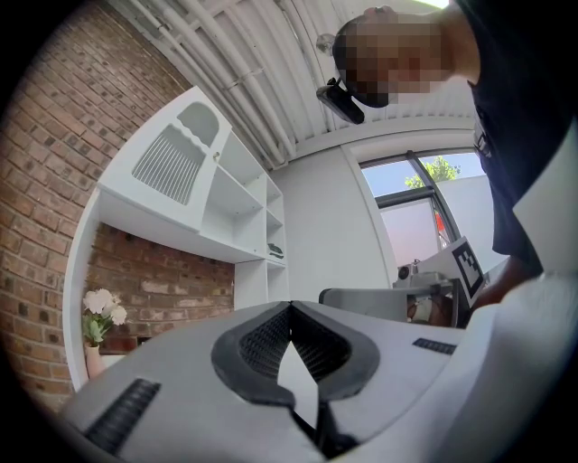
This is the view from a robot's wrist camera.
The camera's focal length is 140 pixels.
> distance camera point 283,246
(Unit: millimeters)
1040mm
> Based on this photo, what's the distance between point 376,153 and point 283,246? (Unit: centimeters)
192.6cm
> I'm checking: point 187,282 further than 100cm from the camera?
no
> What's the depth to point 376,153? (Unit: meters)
1.654m
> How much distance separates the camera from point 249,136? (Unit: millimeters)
1282mm
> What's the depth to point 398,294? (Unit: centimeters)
8.8cm
